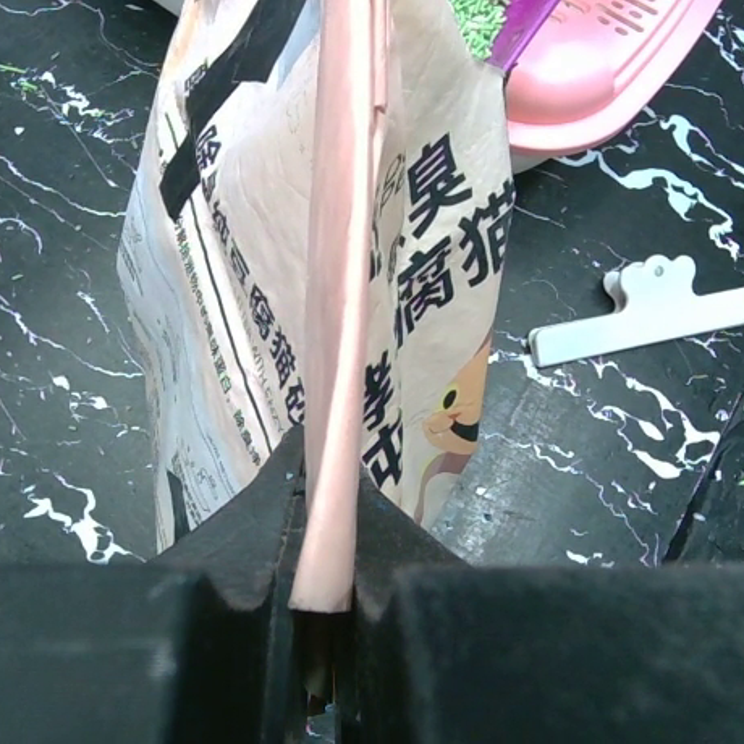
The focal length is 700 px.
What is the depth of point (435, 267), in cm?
20.4
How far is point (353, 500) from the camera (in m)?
0.09
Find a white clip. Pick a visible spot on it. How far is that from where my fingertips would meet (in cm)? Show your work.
Where the fingertips would meet: at (317, 446), depth: about 14.9 cm
White clip: at (662, 314), depth: about 37.7 cm
Forward = object depth - fingertip depth = 37.7 - 14.9 = 22.8 cm
Right of the fingertips: about 18.3 cm
Down from the fingertips: about -4.4 cm
Straight-line distance = sqrt(forward^2 + right^2 + down^2) = sqrt(22.8^2 + 18.3^2 + (-4.4)^2) = 29.6 cm
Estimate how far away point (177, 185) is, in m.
0.19
